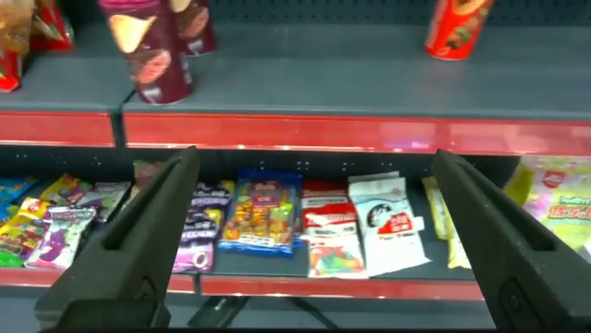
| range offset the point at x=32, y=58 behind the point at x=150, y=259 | 0.37 metres |
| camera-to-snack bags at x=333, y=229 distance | 0.67 metres |
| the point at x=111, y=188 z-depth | 0.80 metres |
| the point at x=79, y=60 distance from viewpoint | 0.45 metres |
